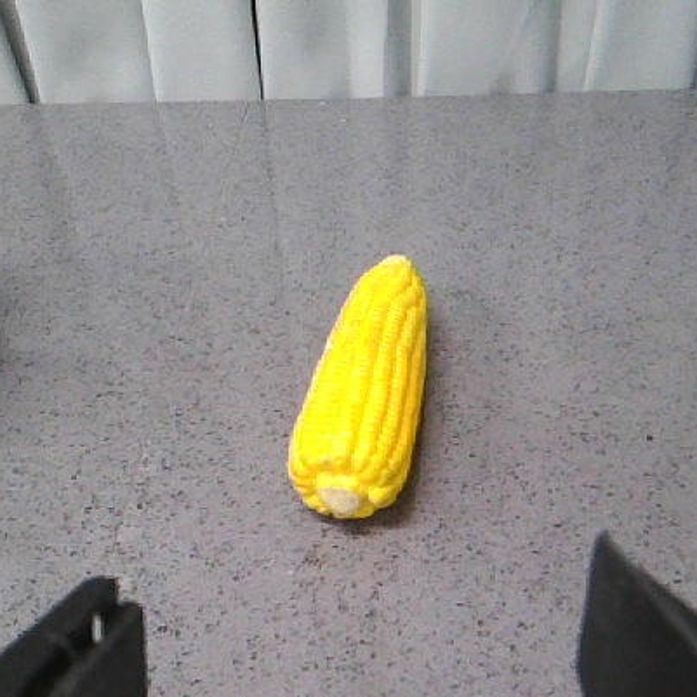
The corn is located 23.6 cm from the end effector's fingertips.
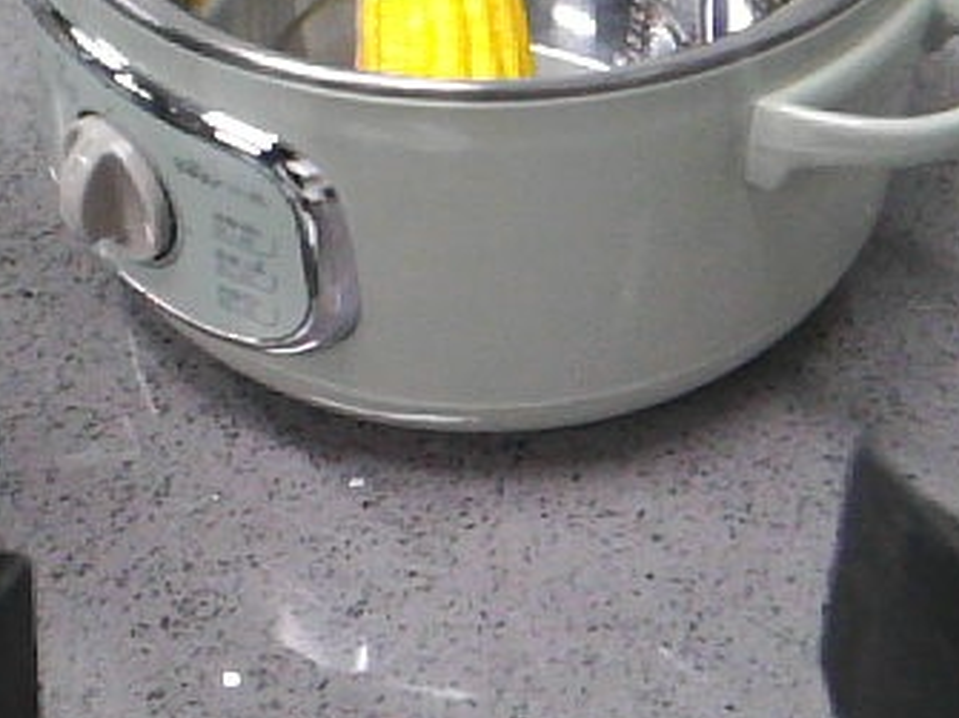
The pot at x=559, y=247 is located 20.8 cm from the end effector's fingertips.
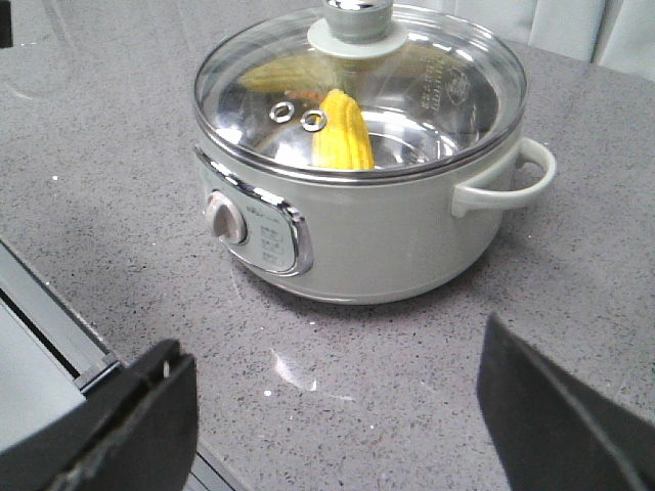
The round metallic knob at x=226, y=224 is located 24.2 cm from the end effector's fingertips.
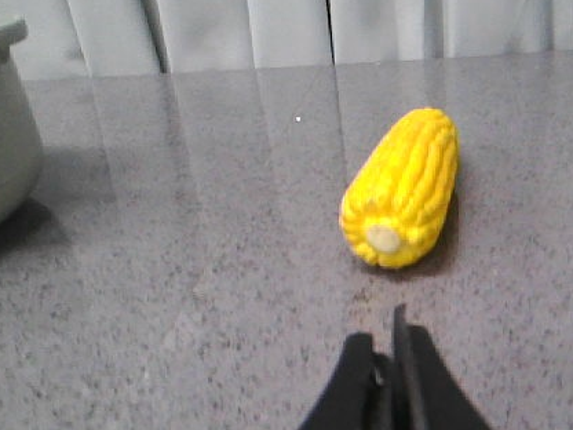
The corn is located 20.2 cm from the end effector's fingertips.
